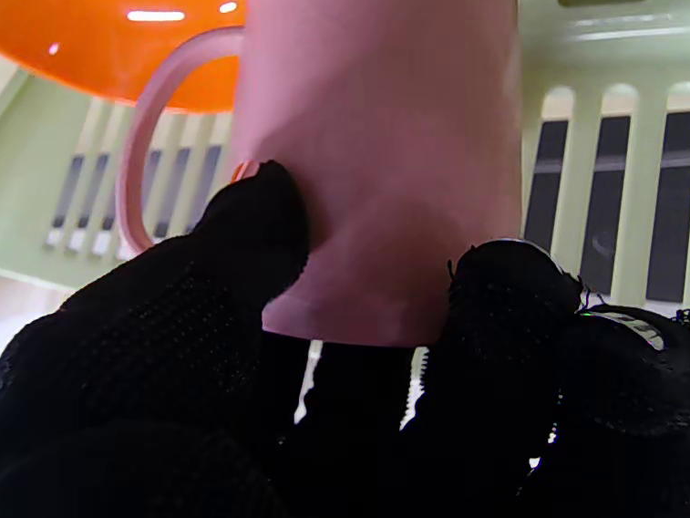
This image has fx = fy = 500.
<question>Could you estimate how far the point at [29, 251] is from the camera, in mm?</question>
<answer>287</answer>
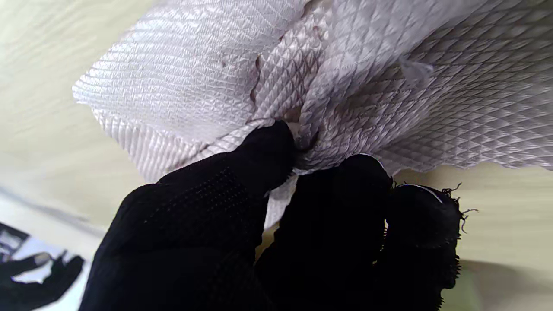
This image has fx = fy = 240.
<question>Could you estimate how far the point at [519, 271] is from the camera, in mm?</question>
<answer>165</answer>
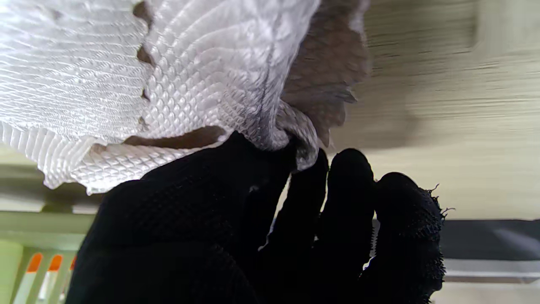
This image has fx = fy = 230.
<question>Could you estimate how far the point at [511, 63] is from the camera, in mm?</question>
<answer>77</answer>
